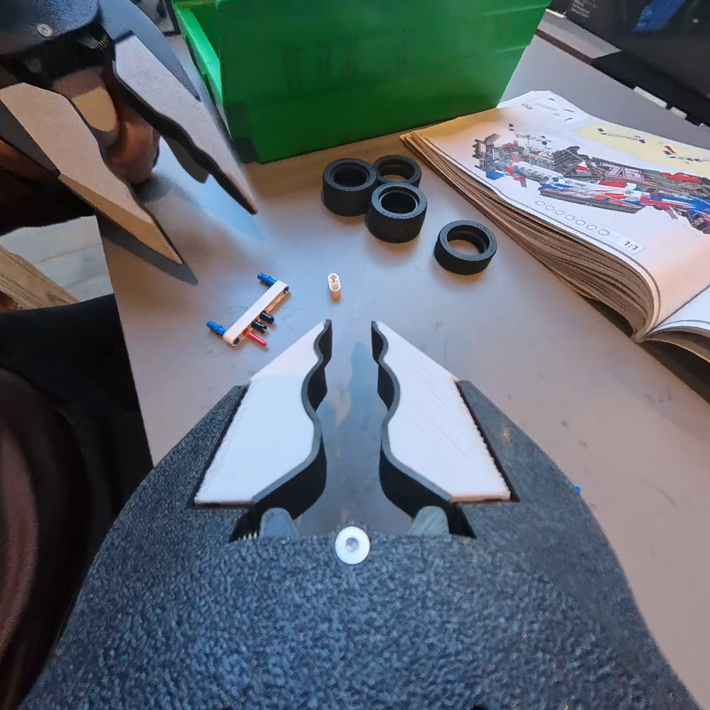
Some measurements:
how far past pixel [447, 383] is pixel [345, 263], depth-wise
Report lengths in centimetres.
12.5 centimetres.
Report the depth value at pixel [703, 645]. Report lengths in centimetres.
13.0 centimetres.
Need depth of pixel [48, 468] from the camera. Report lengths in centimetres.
20.8 centimetres.
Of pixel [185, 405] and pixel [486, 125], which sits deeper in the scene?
Pixel [486, 125].
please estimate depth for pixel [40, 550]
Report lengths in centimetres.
18.0 centimetres.
